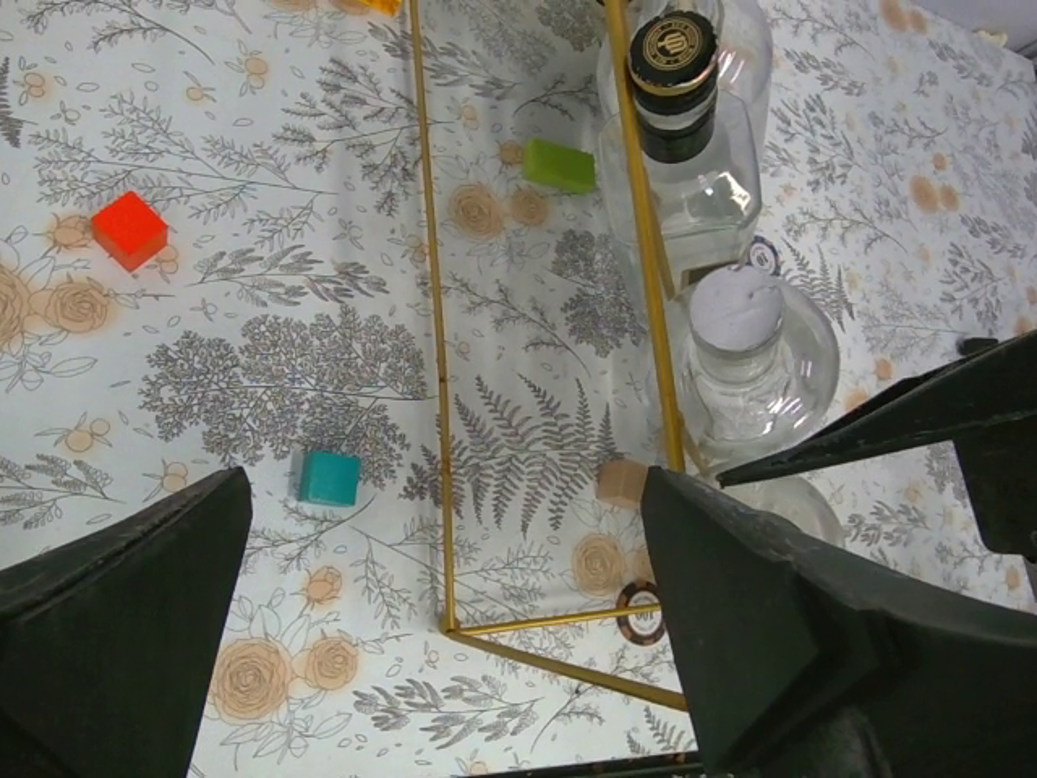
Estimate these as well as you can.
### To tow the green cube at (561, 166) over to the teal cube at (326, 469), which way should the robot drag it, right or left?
left

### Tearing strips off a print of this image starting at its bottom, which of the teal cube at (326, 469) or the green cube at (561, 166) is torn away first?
the teal cube

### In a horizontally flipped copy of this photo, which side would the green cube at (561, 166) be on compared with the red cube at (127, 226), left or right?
left

